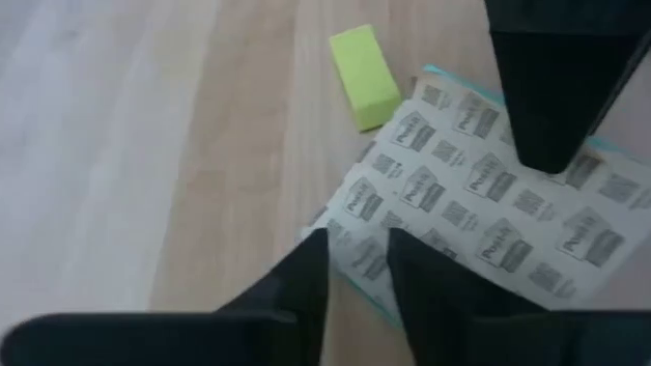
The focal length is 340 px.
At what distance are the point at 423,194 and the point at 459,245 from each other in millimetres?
20

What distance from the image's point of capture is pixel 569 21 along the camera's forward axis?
6.4cm

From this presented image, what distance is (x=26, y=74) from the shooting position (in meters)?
0.182

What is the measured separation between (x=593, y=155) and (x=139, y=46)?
200 millimetres

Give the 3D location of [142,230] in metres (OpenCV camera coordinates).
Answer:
(-0.070, 0.018, 0.130)

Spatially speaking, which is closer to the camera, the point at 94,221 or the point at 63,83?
the point at 94,221

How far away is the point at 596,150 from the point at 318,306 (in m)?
0.097

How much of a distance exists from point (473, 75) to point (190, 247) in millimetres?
123

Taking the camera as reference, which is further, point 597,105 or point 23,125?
point 23,125

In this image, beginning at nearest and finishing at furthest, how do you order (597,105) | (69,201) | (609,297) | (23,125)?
1. (597,105)
2. (609,297)
3. (69,201)
4. (23,125)

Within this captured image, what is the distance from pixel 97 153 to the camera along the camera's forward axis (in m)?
0.149

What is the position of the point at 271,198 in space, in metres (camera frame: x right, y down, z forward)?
(-0.020, 0.006, 0.123)

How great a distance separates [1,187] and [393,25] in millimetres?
190

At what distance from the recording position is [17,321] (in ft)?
0.412

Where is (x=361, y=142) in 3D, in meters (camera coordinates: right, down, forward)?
(0.013, -0.015, 0.124)

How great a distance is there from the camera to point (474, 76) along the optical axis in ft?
0.409

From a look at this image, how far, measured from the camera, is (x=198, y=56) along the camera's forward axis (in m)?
0.159

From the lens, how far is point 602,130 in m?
0.108

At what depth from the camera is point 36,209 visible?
0.145 m

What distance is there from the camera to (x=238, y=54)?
154mm

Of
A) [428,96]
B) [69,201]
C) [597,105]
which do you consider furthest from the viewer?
[69,201]

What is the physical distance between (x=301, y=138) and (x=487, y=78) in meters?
0.073
